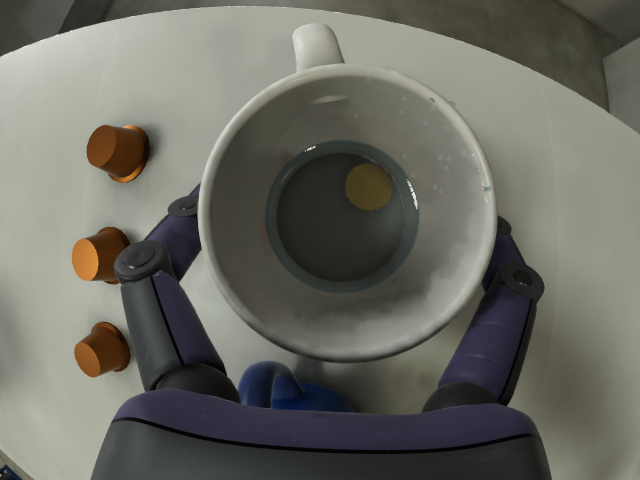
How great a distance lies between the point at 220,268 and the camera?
7.5 centimetres

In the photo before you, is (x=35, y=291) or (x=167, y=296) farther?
(x=35, y=291)

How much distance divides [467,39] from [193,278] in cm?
143.6

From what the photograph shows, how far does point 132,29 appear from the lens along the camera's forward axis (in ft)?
0.541

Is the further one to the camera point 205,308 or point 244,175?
point 205,308

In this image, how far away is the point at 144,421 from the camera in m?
0.036

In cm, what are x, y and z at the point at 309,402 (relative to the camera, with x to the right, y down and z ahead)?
(-0.6, 8.8, 14.8)

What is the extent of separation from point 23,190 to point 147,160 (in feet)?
0.502

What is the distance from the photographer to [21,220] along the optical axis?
177 mm

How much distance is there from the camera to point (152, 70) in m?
0.166

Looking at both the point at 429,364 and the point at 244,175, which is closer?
the point at 244,175

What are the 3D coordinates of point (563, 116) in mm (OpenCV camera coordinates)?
(177, -90, 158)

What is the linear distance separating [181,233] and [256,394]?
0.064 m

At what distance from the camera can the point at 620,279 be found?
16.2cm

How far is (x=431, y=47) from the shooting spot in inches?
6.28

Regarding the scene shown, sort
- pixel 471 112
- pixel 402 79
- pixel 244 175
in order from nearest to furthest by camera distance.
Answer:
pixel 402 79, pixel 244 175, pixel 471 112

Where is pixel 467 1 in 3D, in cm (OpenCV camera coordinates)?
(70.0, -113.2, 100.5)

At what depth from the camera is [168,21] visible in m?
0.164

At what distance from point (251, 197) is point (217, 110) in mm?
93

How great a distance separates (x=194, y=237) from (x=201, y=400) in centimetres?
6.9

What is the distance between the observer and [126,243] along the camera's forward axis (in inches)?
6.73

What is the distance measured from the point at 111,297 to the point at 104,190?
0.246ft

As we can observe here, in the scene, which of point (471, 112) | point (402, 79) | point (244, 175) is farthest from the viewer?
point (471, 112)
